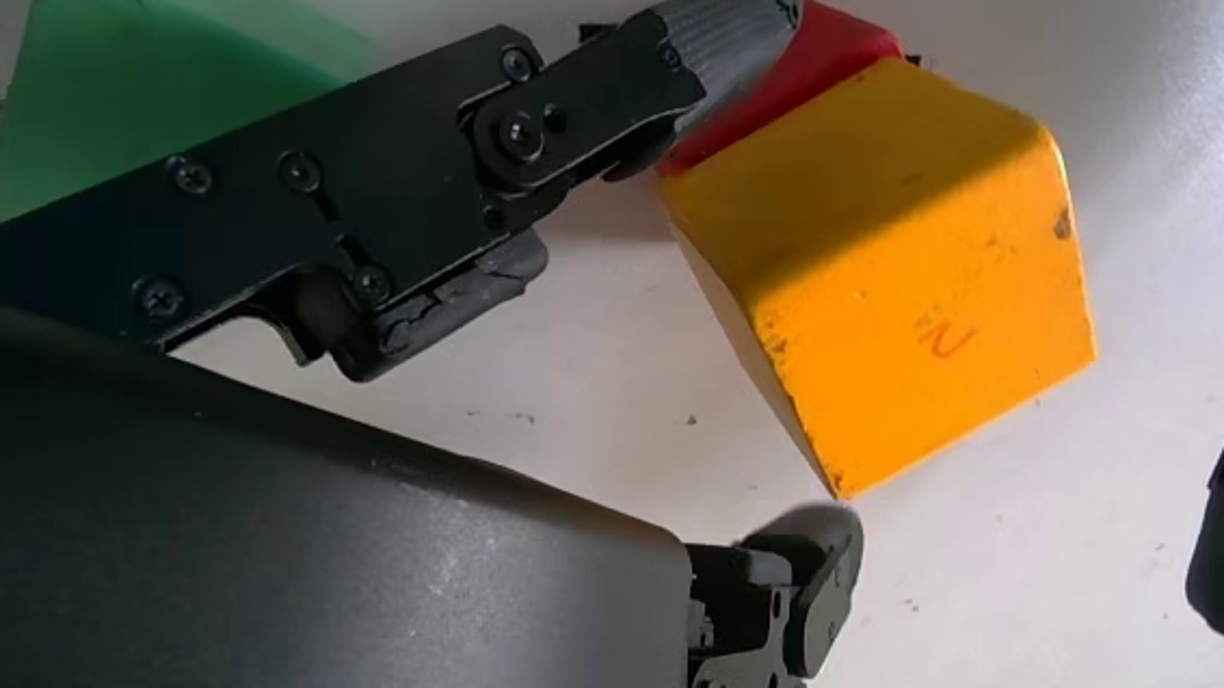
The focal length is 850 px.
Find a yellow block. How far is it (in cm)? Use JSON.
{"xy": [883, 249], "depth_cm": 11.6}
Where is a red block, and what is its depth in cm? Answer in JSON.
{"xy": [833, 46], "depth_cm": 15.0}
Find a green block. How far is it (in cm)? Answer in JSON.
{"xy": [156, 50], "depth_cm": 12.7}
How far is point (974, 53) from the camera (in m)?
0.21
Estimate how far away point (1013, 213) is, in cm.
11.8
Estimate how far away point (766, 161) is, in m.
0.14
